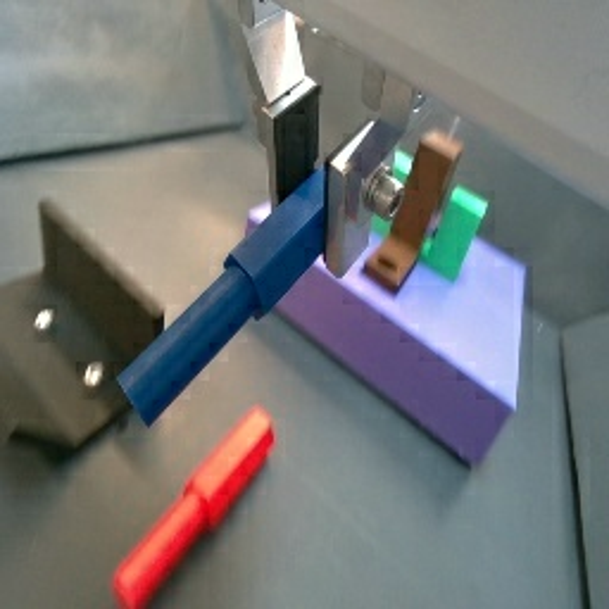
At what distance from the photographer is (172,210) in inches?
15.68

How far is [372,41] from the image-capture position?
0.07 meters

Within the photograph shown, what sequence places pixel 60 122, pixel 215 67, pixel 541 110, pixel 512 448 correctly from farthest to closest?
pixel 215 67
pixel 60 122
pixel 512 448
pixel 541 110

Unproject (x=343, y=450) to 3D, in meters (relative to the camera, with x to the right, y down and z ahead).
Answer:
(0.032, 0.076, 0.256)

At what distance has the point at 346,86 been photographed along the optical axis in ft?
1.85

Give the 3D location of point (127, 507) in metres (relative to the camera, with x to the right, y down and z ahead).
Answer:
(-0.089, 0.080, 0.191)

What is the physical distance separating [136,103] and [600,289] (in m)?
0.62

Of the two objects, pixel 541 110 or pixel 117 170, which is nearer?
pixel 541 110

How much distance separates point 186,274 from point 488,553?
0.28 m

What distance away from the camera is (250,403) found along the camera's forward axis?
26.0 centimetres

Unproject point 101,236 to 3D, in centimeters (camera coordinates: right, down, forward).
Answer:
(-17.8, -4.6, 33.4)

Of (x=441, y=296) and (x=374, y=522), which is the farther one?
(x=441, y=296)

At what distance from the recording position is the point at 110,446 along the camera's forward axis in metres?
0.21

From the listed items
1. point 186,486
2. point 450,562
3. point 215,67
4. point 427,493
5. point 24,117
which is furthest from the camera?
point 215,67

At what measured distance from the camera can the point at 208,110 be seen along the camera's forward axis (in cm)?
58.4

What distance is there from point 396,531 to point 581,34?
221mm

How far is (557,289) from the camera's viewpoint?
47.6 cm

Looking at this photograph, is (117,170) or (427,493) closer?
(427,493)

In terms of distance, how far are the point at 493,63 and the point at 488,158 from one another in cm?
50.5

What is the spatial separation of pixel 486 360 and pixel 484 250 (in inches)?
7.34

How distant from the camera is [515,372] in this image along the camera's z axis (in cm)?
27.4

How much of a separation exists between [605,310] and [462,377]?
1.089 ft

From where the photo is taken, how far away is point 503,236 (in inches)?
19.57
